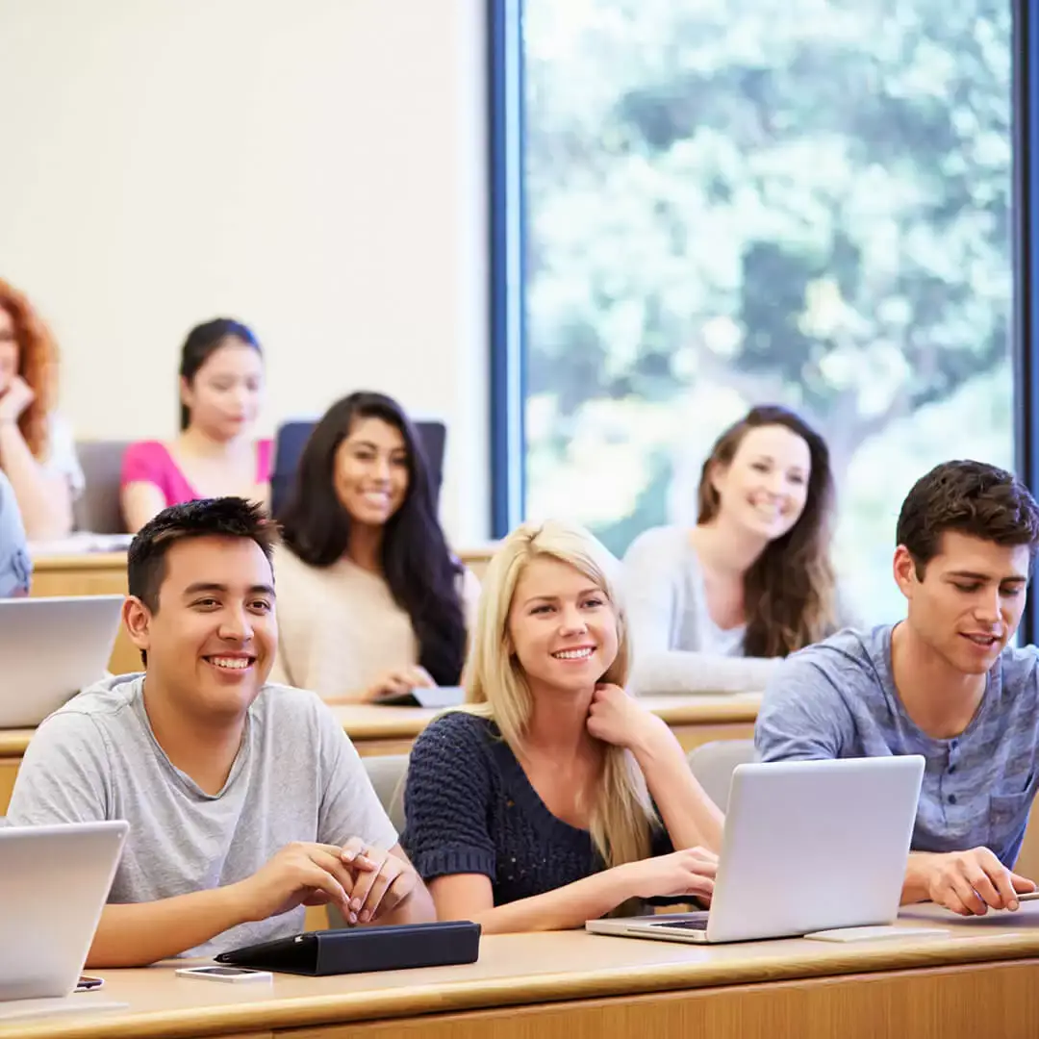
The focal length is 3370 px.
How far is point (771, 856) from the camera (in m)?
3.551
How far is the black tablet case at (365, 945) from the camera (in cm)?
316.9
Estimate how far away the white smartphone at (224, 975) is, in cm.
315.0
